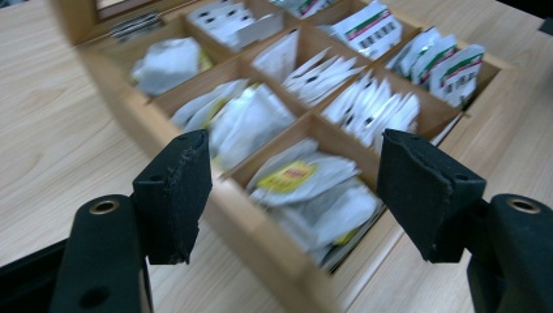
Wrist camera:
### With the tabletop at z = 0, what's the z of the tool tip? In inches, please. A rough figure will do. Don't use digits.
four inches

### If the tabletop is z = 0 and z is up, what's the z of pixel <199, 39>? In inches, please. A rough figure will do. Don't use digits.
three inches

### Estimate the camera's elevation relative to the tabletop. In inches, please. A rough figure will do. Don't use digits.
eight inches

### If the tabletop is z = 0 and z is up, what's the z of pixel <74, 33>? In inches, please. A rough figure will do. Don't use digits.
three inches

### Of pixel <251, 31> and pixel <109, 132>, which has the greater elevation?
pixel <251, 31>

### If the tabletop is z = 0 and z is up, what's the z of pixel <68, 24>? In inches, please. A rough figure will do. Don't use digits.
four inches

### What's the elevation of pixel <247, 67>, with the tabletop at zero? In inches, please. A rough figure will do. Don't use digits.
three inches

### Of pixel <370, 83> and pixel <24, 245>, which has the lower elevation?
pixel <24, 245>

